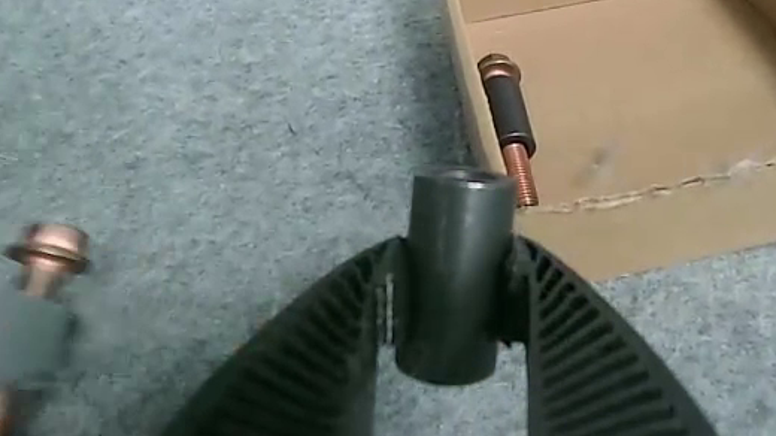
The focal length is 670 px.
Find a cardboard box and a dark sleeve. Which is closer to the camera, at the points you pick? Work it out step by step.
Cardboard box: at (711, 196), depth ≈ 20.0 cm
Dark sleeve: at (449, 209), depth ≈ 10.9 cm
Compare the depths: 10.9 < 20.0
Closer to the camera: dark sleeve
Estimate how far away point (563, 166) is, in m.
0.258
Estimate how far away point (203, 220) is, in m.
0.252
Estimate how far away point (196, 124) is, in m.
0.289
